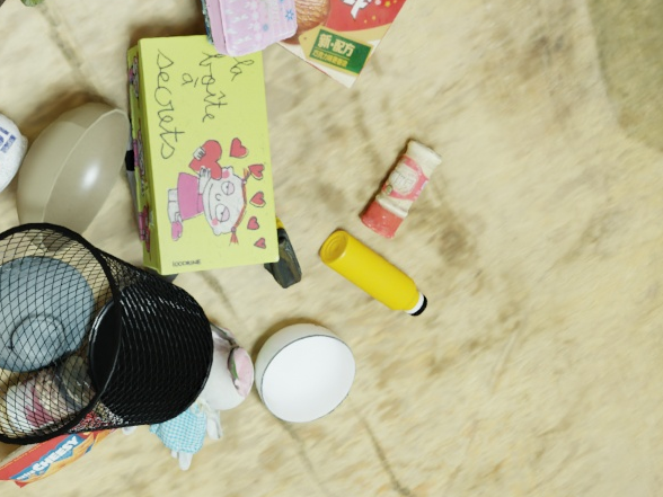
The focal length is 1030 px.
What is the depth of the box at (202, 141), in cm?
98.9
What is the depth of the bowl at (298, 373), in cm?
117.0
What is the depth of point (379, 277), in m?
1.14
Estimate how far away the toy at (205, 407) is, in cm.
114.0
